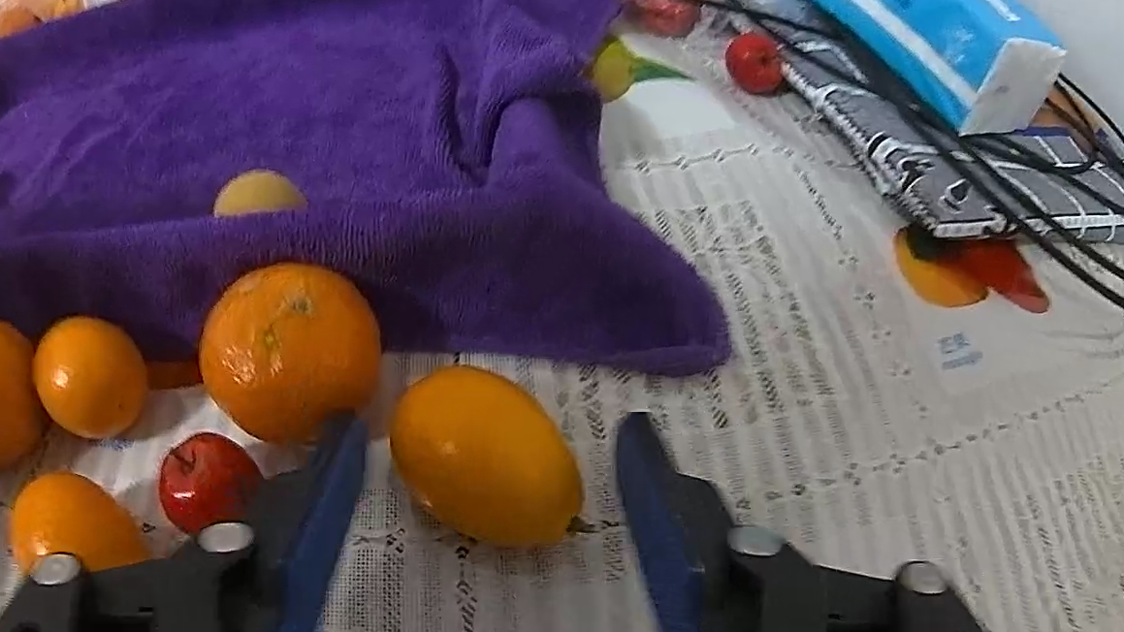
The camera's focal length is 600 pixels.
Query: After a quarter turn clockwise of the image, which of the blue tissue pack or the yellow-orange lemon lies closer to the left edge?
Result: the yellow-orange lemon
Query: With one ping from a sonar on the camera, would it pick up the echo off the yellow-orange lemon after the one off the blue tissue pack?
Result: no
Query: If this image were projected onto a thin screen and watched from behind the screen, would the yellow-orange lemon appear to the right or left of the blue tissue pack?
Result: right
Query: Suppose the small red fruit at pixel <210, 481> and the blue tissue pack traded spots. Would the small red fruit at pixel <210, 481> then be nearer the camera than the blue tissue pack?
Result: no
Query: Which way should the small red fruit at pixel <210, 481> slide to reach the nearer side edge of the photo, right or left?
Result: left
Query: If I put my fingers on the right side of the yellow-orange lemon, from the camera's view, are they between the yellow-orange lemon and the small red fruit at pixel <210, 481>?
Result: no
